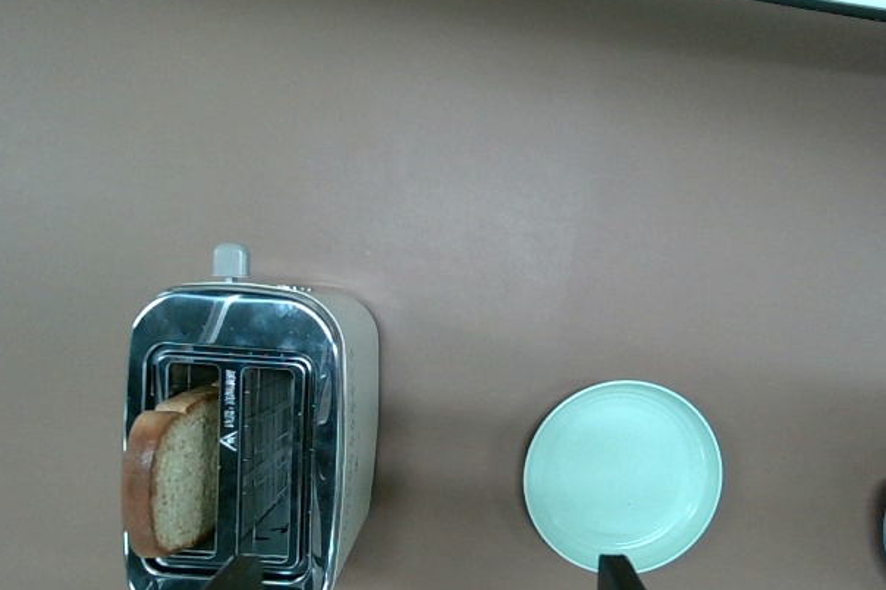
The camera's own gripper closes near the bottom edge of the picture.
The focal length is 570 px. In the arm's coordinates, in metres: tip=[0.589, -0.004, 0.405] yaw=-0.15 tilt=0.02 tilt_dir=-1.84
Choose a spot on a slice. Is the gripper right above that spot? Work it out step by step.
Slice: at (172, 451)
Where the gripper would land: (459, 367)
Offset right in the image ≈ -0.184 m
Offset up in the image ≈ -0.023 m
Image right, in the arm's axes = (cos(yaw), sin(yaw)) = (cos(-0.15), sin(-0.15)) = (0.989, -0.149)
Image up, in the arm's axes = (-sin(yaw), cos(yaw)) = (0.149, 0.989)
Move = offset right * image right + offset up * image up = -0.184 * (0.989, -0.149) + (-0.023) * (0.149, 0.989) = (-0.185, 0.005) m
Goal = tip + move = (0.589, -0.004) + (-0.185, 0.005) = (0.404, 0.001) m
Length of the move = sqrt((-0.185)^2 + 0.005^2) = 0.185 m
Lined up (within 0.02 m)? 0.185 >= 0.02, so no
